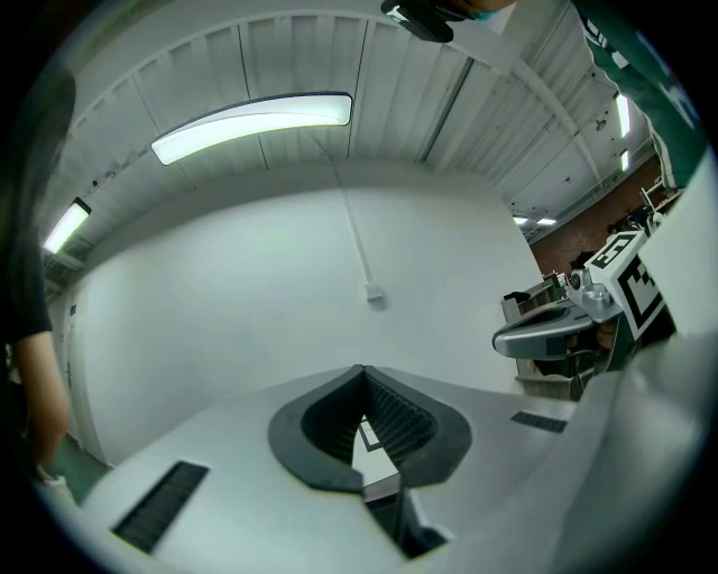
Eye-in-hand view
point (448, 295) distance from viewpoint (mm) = 1063
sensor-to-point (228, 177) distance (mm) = 1122
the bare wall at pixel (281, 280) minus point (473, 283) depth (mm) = -193
